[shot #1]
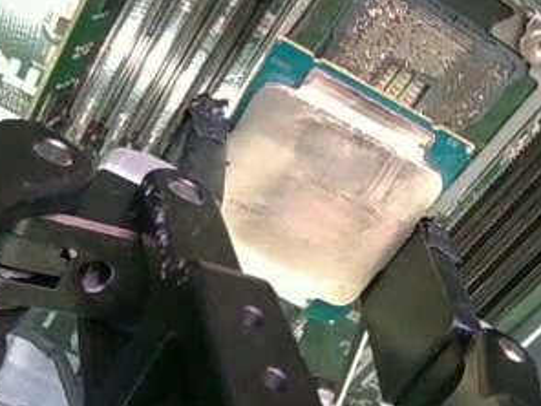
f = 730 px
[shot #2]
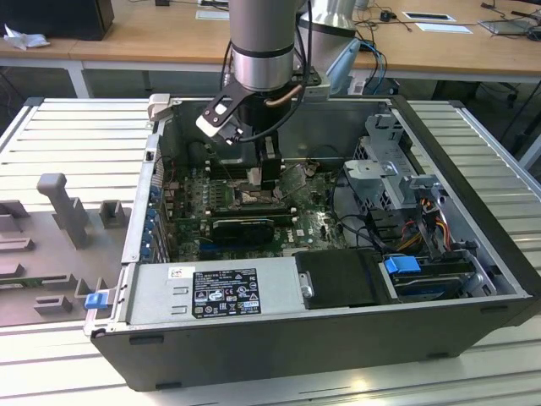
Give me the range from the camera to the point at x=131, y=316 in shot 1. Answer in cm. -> Seen from the camera, the point at x=131, y=316 in shot 1 lies at a depth of 10.8 cm.
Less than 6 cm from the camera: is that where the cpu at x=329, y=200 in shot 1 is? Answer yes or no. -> No.
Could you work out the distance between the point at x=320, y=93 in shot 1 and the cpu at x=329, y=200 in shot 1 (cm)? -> The 3D distance between the point at x=320, y=93 in shot 1 and the cpu at x=329, y=200 in shot 1 comes to 2.1 cm.
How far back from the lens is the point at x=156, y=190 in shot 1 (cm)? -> From the look of it, the point at x=156, y=190 in shot 1 is 11.0 cm from the camera.
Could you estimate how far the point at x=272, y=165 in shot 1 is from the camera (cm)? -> From the look of it, the point at x=272, y=165 in shot 1 is 14.1 cm from the camera.
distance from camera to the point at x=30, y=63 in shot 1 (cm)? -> Along the camera's viewing axis, the point at x=30, y=63 in shot 1 is 20.5 cm out.
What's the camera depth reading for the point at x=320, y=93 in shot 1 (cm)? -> The point at x=320, y=93 in shot 1 has a depth from the camera of 13.6 cm.
